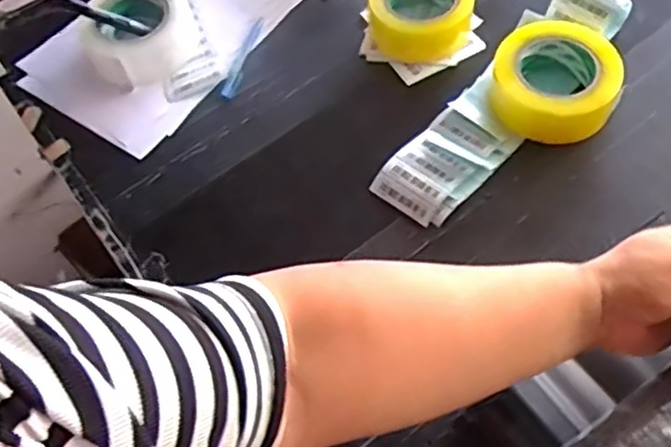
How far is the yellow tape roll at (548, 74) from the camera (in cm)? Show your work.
Edges: (490, 82), (624, 82)
Physical size ≈ 13.8 cm
Size in pixels = 624 - 490 = 134 px
Focal length ≈ 660 px
Distance = focal length · physical size / size in pixels = 660 · 13.8 / 134 = 68.0 cm
